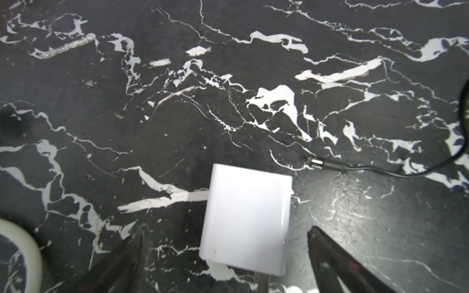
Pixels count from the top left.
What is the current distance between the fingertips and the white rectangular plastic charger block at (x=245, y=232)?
0.011 meters
